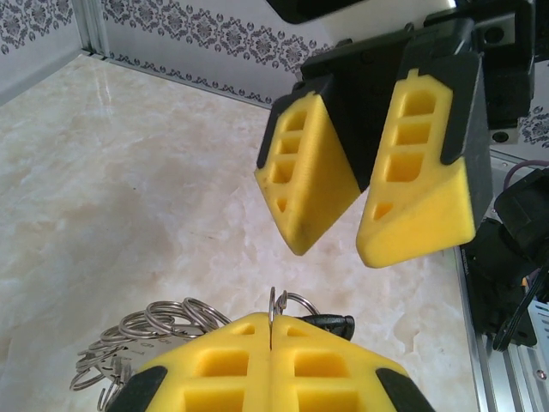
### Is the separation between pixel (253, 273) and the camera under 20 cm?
no

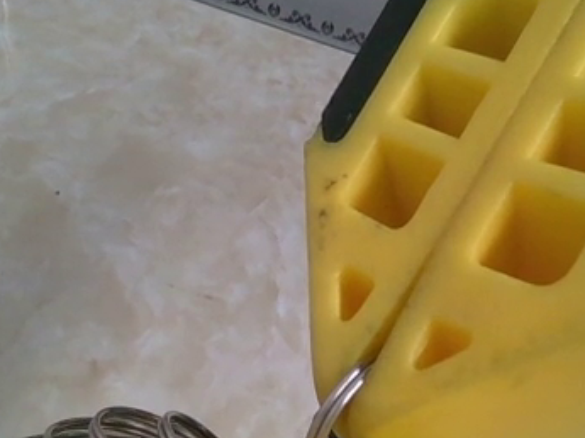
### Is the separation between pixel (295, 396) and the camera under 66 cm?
yes

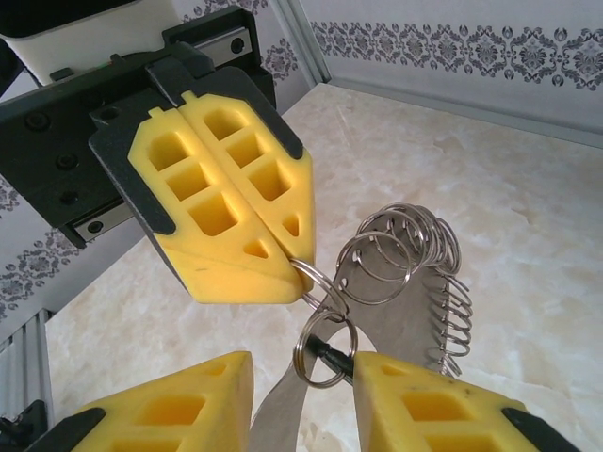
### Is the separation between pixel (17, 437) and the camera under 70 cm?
yes

